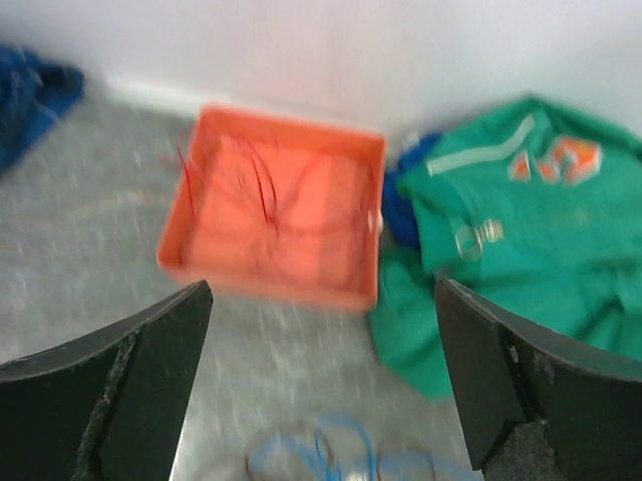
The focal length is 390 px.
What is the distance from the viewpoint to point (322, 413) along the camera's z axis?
0.37m

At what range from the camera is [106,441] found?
0.261 feet

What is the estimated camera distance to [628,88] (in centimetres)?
38.4

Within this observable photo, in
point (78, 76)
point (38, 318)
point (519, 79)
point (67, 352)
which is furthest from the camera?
point (78, 76)

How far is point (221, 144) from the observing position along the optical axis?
1.487 feet

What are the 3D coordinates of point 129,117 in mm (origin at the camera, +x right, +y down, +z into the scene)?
(-230, -145, 456)

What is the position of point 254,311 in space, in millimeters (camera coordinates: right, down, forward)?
(-73, 70, 395)

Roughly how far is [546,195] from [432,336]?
15.4 centimetres

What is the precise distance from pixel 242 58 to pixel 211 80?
0.189 ft

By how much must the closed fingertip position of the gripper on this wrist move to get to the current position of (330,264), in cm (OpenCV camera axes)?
(0.6, 0.5, 27.2)

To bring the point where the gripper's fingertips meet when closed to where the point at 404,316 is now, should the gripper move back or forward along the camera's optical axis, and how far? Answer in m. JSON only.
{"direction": "forward", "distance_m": 0.184}

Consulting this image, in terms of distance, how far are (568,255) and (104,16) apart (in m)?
0.49

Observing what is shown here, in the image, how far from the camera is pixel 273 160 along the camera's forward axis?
0.46m

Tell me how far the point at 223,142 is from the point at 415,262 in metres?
0.26

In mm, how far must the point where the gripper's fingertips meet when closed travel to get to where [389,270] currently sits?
237

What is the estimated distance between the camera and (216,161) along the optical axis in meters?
0.45

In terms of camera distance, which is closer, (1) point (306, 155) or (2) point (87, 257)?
(2) point (87, 257)

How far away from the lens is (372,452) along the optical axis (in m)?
0.36

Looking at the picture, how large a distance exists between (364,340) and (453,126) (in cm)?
27.3

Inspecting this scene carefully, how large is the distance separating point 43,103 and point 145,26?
0.15m

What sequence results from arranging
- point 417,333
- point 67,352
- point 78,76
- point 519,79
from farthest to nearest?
point 78,76
point 519,79
point 417,333
point 67,352

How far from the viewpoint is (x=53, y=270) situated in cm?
38.2

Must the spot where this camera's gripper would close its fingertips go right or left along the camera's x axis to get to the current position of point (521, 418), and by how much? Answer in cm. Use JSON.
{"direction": "right", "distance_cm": 4.4}

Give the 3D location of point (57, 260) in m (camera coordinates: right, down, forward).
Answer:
(-0.267, 0.018, 0.386)

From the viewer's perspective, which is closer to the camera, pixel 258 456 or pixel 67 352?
pixel 67 352

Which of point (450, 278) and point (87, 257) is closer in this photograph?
point (450, 278)

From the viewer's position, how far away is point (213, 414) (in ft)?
1.17
